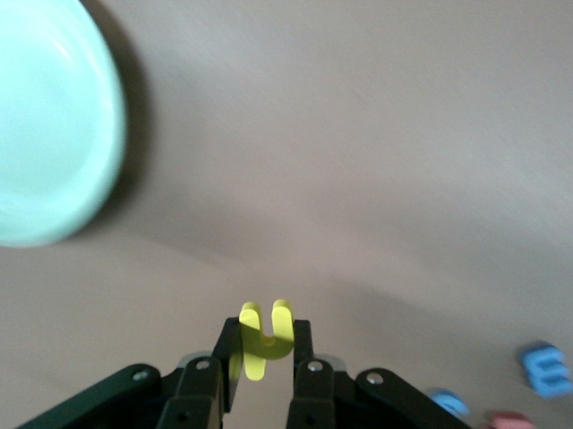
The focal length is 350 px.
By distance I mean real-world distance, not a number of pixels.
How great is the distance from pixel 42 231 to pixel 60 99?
0.097m

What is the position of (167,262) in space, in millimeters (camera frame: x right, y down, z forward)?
(-95, 35, 271)

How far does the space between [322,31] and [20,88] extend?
217 mm

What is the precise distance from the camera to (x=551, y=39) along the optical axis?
205 mm

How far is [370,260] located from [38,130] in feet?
0.855

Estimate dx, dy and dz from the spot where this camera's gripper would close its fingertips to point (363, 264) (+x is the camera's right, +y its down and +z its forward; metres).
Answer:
(0.064, -0.028, 0.089)

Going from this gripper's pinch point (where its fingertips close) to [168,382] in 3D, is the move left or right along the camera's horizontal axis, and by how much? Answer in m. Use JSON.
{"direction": "left", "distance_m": 0.030}

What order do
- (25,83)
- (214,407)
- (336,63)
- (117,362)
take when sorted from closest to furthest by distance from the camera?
(214,407), (336,63), (25,83), (117,362)

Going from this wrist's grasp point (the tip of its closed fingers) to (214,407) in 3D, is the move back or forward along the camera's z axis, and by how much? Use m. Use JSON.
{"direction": "back", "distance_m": 0.071}

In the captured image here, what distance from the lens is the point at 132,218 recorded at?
0.265m

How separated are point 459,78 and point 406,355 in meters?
0.202

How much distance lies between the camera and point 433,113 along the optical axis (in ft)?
0.731

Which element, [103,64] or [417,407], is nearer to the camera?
[417,407]

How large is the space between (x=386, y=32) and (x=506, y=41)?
0.072 meters

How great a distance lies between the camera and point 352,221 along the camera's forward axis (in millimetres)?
246

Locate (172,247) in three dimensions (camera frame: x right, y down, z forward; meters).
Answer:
(-0.090, 0.022, 0.268)

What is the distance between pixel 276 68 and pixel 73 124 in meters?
0.150

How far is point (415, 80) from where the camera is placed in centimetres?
21.9

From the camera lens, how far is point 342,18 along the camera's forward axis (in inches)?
8.48

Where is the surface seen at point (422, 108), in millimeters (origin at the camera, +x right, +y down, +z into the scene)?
(86, -71, 223)

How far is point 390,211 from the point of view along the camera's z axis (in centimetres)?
24.2

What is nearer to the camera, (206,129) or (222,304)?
(206,129)

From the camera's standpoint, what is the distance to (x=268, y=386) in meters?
0.290

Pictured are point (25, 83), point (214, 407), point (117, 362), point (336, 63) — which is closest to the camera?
point (214, 407)

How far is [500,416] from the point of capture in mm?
270

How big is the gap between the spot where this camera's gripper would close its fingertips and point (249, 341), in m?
0.017

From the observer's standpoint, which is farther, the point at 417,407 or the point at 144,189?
the point at 144,189
